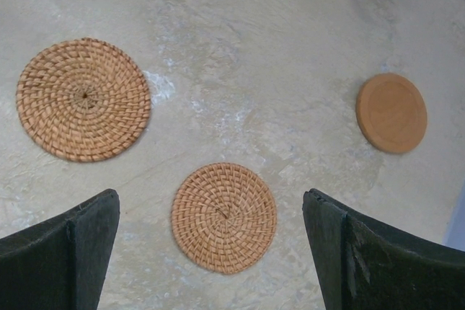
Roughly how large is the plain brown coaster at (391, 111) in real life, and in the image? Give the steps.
Physical span ≈ 8.8 cm
Edges: (391, 73), (391, 152)
Apparent span = 152 - 73 = 79 px
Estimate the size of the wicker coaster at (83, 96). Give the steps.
Physical span ≈ 10.6 cm
Edges: (20, 120), (145, 81)
Apparent span = √((145 - 20)² + (120 - 81)²) = 131 px
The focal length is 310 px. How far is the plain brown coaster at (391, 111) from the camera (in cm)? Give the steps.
Depth = focal length · physical span / apparent span = 310 · 8.8 / 79 = 34.5 cm
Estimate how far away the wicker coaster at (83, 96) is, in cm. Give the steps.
Depth = focal length · physical span / apparent span = 310 · 10.6 / 131 = 25.1 cm
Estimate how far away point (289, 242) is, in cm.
30.1
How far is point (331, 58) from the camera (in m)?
0.335
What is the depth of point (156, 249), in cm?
27.0
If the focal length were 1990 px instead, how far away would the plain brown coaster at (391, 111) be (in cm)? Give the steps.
Depth = focal length · physical span / apparent span = 1990 · 8.8 / 79 = 221.7 cm
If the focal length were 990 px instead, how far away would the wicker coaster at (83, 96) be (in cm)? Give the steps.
Depth = focal length · physical span / apparent span = 990 · 10.6 / 131 = 80.1 cm
